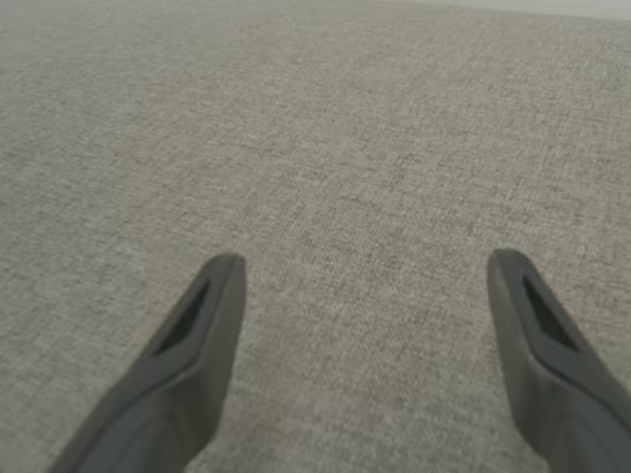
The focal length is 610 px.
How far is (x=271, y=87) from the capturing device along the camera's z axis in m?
0.21

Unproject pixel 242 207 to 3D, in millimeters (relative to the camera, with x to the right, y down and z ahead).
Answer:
(-18, -7, 154)

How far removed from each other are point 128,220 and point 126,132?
0.155ft

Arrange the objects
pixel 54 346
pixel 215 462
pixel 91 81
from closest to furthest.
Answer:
pixel 215 462 → pixel 54 346 → pixel 91 81

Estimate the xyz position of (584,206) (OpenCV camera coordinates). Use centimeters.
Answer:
(6.2, -0.7, 13.4)

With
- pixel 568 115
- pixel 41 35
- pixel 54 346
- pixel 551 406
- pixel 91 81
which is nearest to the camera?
pixel 551 406

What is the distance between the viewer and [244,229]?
146 millimetres

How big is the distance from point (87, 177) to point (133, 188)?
16 mm

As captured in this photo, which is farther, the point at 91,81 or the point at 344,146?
the point at 91,81

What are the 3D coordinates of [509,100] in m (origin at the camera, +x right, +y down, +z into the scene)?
(0.059, -0.041, 0.180)

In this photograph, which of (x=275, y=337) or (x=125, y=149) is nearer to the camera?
(x=275, y=337)

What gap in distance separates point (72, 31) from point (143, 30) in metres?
0.04

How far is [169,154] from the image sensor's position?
0.18 meters

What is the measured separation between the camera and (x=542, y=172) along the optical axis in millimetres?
147

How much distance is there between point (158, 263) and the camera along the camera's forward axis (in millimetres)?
142

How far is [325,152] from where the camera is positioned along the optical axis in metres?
0.17

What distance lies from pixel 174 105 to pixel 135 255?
75 mm

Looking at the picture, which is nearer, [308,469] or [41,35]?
[308,469]

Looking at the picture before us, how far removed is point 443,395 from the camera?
0.10 m

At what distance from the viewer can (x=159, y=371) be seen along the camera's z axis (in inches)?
3.30

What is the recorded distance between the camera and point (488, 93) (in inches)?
7.28

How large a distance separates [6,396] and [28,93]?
0.14 m

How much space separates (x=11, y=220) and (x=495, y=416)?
13.0 cm
